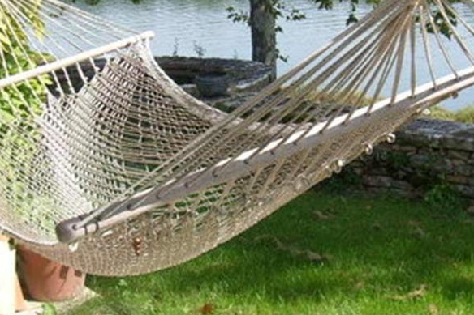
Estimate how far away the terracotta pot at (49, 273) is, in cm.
281.8
